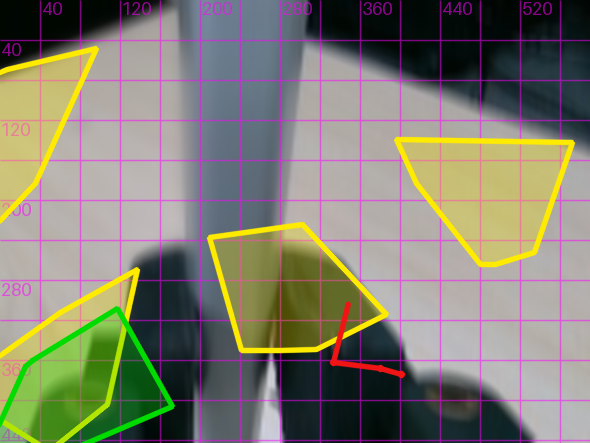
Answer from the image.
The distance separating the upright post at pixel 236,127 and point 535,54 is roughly 80.4 in.
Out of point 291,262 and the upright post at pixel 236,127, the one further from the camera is point 291,262.
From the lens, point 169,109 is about 18.7 in away.
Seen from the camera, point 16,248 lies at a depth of 13.9 in.
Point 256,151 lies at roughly 2.8 in from the camera.
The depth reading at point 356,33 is 72.2 in.
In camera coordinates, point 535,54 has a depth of 76.7 in.
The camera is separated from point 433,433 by 2.5 in.
